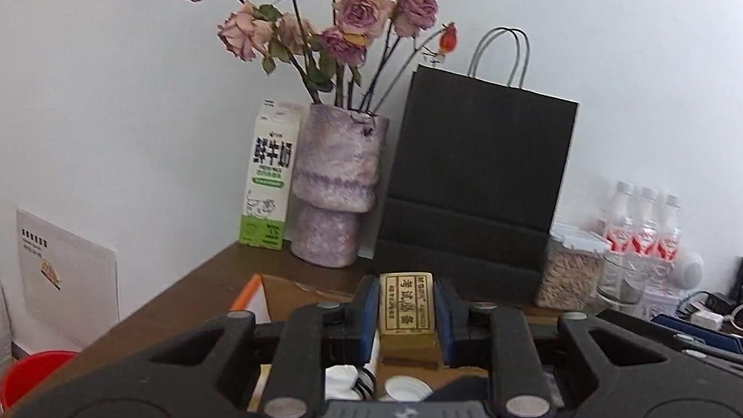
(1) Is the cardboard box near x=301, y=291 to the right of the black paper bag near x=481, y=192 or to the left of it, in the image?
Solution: Left
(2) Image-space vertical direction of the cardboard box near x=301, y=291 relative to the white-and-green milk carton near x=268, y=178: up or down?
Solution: Down
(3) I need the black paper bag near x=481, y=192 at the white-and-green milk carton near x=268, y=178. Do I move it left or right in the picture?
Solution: Left
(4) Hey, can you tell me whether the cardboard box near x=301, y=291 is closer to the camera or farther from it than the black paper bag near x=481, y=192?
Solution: Closer
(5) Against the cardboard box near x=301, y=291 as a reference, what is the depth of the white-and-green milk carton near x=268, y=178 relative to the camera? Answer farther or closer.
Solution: Farther
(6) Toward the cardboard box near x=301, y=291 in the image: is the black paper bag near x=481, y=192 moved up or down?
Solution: Down
